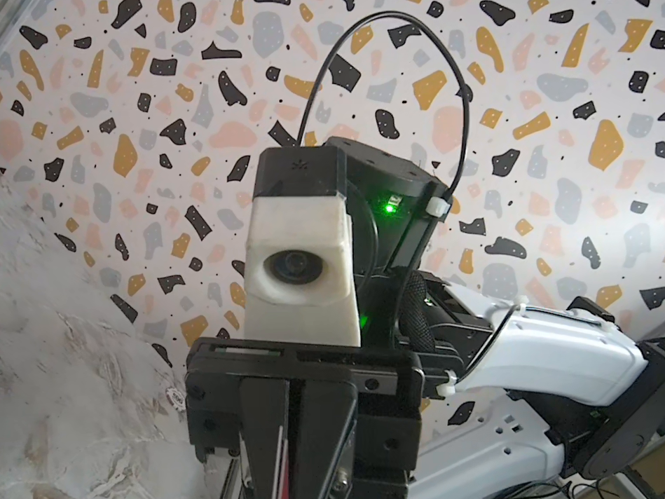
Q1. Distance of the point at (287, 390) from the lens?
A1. 7.4 in

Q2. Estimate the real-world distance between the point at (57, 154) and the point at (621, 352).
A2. 30.2 in

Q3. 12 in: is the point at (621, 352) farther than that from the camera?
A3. yep

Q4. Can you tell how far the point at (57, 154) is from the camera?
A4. 28.2 in

